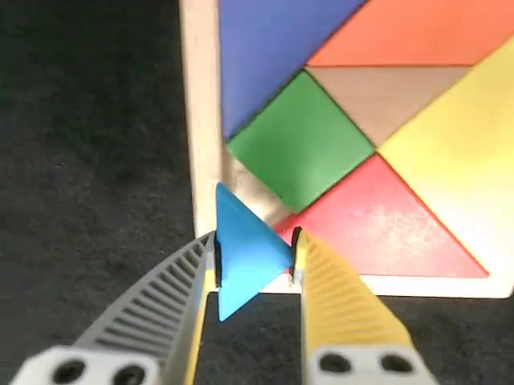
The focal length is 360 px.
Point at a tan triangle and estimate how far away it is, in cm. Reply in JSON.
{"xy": [386, 92], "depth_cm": 11.3}
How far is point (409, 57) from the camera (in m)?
0.11
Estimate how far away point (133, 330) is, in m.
0.08
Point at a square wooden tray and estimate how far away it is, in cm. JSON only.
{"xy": [201, 120], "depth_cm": 12.3}
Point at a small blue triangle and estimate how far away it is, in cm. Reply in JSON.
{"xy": [241, 269], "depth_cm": 11.7}
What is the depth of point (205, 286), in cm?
10.6
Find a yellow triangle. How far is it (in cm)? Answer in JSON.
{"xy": [458, 151], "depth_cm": 11.9}
